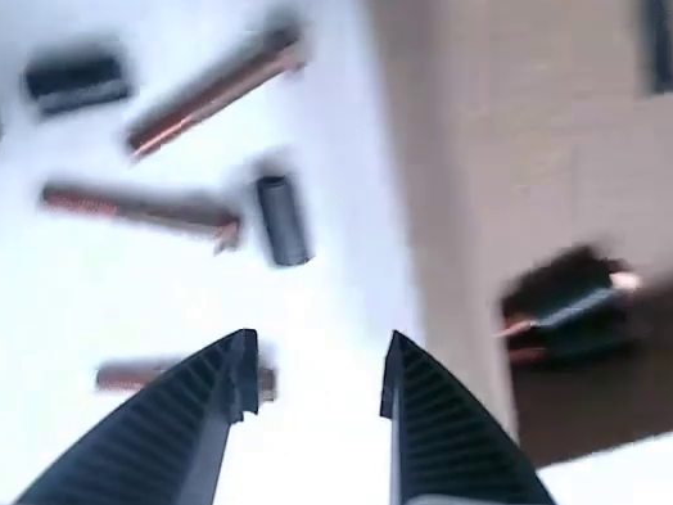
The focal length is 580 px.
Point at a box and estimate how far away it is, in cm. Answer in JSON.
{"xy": [515, 115], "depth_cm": 23.2}
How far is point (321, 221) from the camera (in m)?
0.233
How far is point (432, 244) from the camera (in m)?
0.232
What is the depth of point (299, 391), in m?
0.253
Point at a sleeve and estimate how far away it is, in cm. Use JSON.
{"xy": [281, 220], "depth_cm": 21.5}
